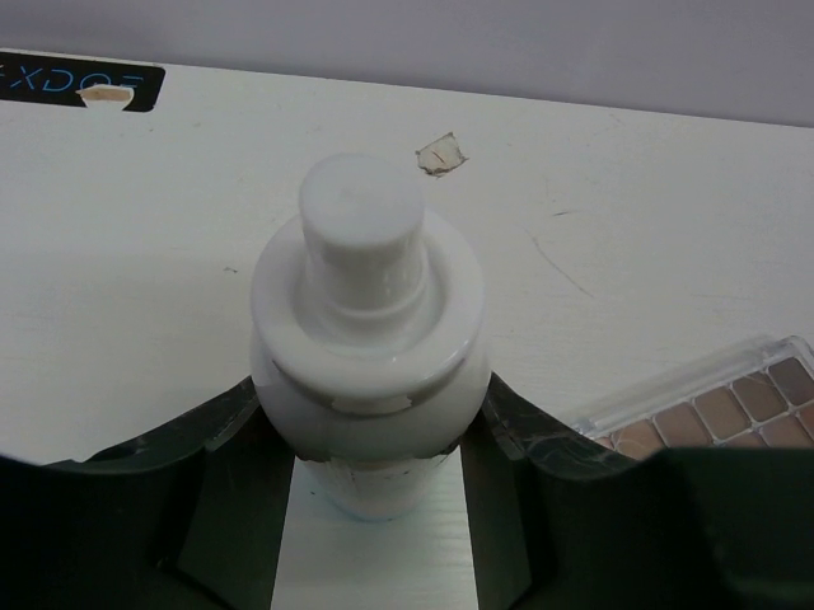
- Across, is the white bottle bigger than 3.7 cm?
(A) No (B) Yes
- B
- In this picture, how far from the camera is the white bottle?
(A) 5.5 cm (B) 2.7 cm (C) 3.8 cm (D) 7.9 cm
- D
